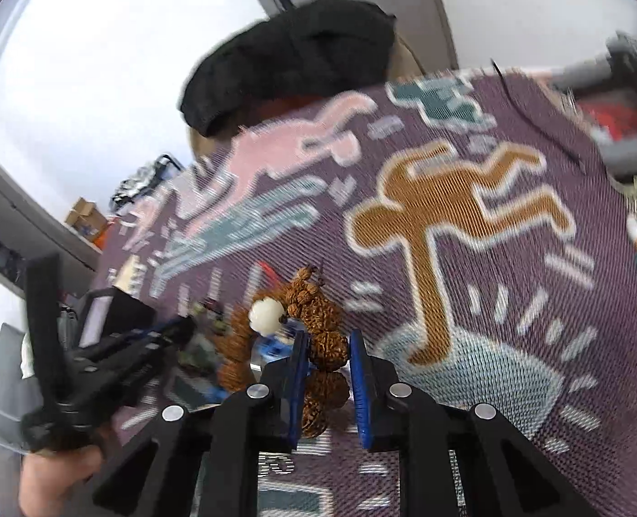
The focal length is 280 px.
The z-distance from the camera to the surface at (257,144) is 35 centimeters.
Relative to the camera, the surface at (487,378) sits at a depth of 12 centimeters.
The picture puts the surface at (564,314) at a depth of 12 centimeters.
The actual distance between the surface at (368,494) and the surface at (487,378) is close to 9 centimeters.
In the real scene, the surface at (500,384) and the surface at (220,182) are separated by 38 centimeters, point to point.
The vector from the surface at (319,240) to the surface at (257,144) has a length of 21 centimeters.
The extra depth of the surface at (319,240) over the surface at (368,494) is 12 centimeters.
